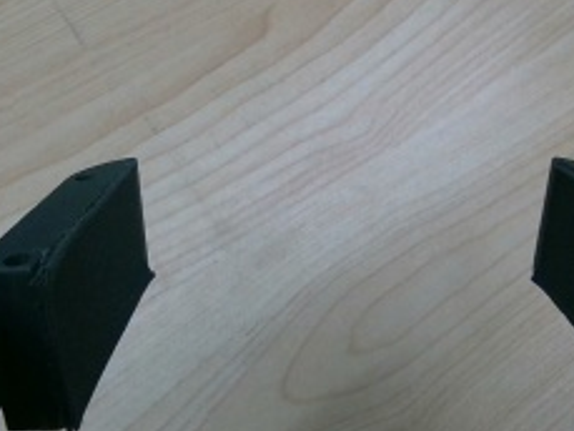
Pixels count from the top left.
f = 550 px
Operator: How far off is the spot at pixel (211, 191) from whoever took this picture?
Robot: Approx. 17.7cm
Operator: Does the spot at pixel (469, 231) fall at a range of less than 7.2cm from the camera?
Robot: No
Operator: How far is the spot at pixel (196, 384) from where the picture was taken?
Robot: Approx. 14.9cm
Operator: What's the extra depth of the spot at pixel (442, 98) beyond the spot at pixel (409, 327)?
Robot: Approx. 3.5cm
Operator: Find the depth of the spot at pixel (520, 156).
Robot: Approx. 16.9cm
Operator: What's the distance to the spot at pixel (53, 309) from the camera position?
Robot: Approx. 7.2cm
